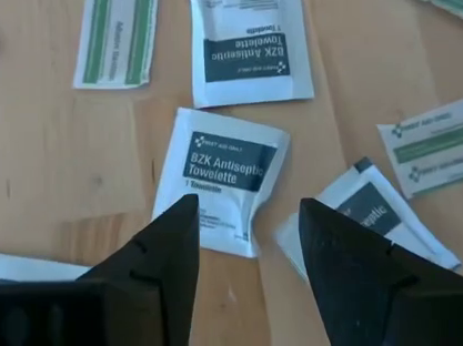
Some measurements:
To grab the square white packet at (251, 48) from the side while staying clear of the green-and-white strip at (114, 53), approach from its right or left side, camera's view? Answer: right
Which direction, left or right, do you sweep the green-and-white strip at (114, 53) to get it closer to the gripper, as the camera sees it? Answer: right
